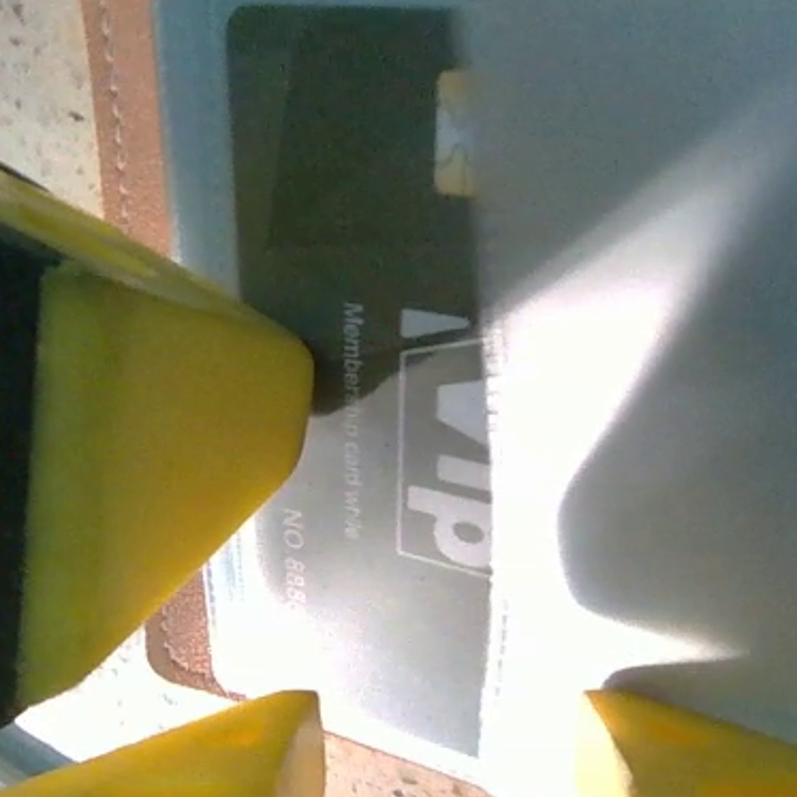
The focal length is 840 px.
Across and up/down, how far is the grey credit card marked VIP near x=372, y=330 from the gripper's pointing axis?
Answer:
0.9 centimeters left, 4.0 centimeters up
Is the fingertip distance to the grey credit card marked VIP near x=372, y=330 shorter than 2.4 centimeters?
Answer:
no
